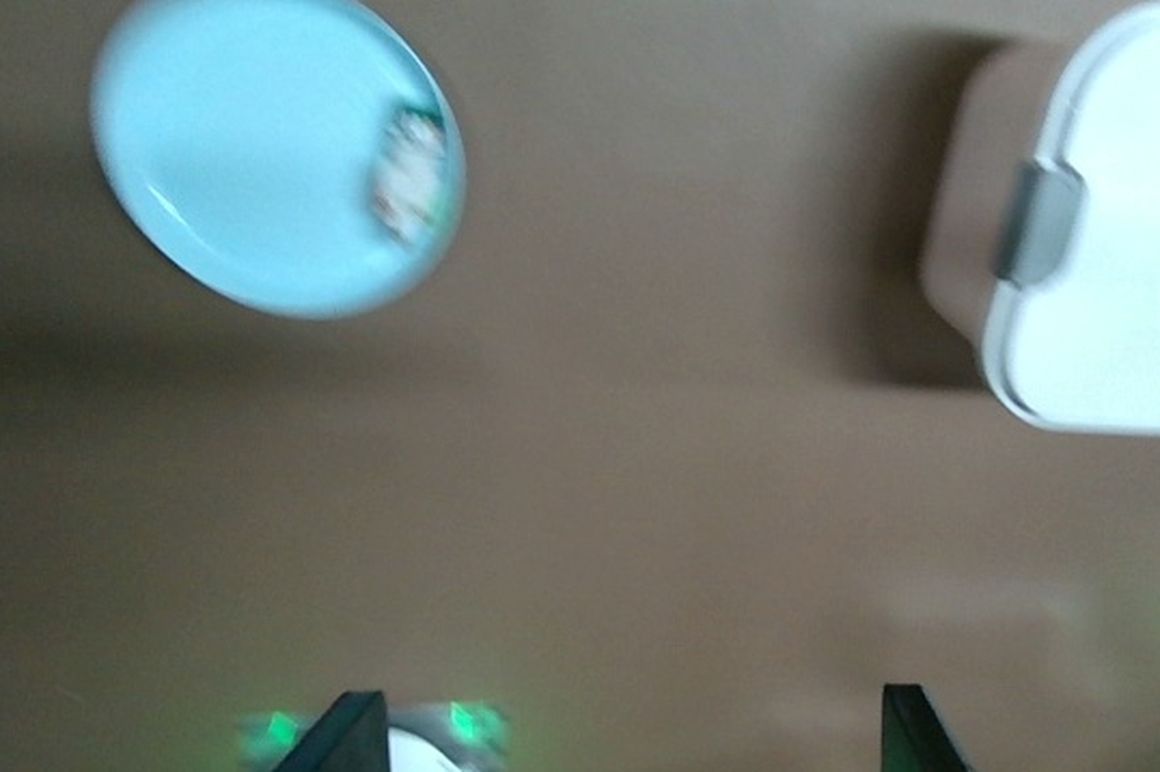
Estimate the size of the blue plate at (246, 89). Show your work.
Real size ≈ 18.4 cm
Edge pixels: (165, 253), (391, 28)
Size in pixels = √((391 - 165)² + (253 - 28)²) = 319 px
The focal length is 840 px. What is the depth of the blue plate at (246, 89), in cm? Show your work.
Distance from the camera = focal length × real size / size in pixels = 840 × 18.4 / 319 = 48.5 cm
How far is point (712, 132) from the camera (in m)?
0.537
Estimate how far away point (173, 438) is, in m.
0.536
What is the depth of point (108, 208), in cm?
47.5
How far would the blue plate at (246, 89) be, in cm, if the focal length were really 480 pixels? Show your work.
Distance from the camera = focal length × real size / size in pixels = 480 × 18.4 / 319 = 27.7 cm
